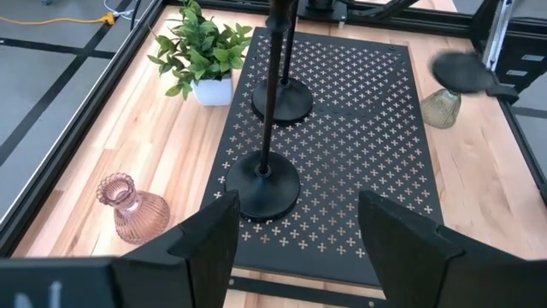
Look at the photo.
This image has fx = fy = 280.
### camera to point 408,279 distance pls
[mm] Roughly is fine.
73 mm

### camera to point 191,44 distance pls
[mm] Roughly is fine.
389 mm

### camera to point 96,56 distance pls
[mm] Roughly is fine.
1767 mm

### camera to point 499,128 distance pls
[mm] Roughly is fine.
496 mm

### camera to point 519,243 distance pls
[mm] Roughly is fine.
383 mm

### camera to point 272,168 distance pls
[mm] Roughly is fine.
245 mm

